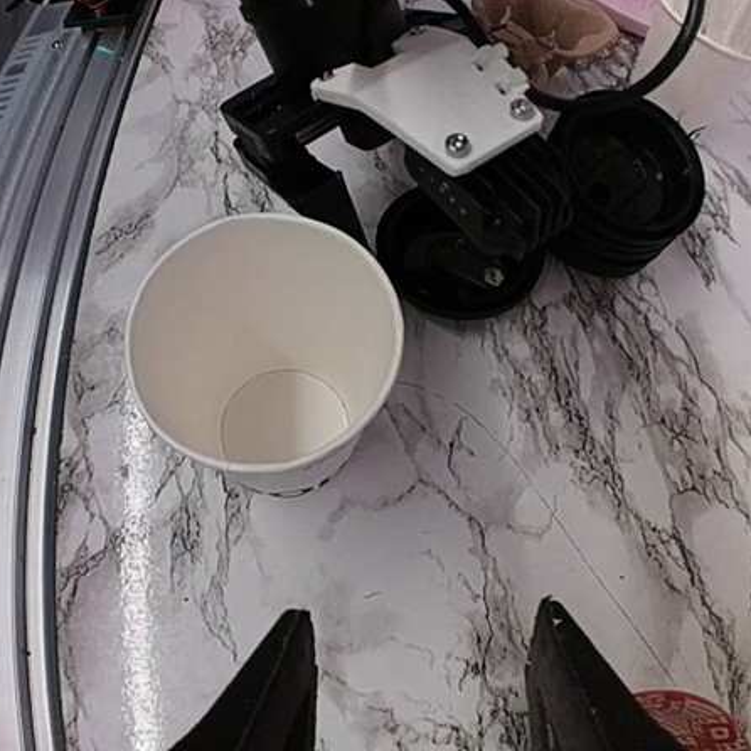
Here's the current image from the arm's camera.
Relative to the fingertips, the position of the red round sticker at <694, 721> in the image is lower.
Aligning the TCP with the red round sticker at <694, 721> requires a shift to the right.
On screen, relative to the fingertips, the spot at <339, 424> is higher.
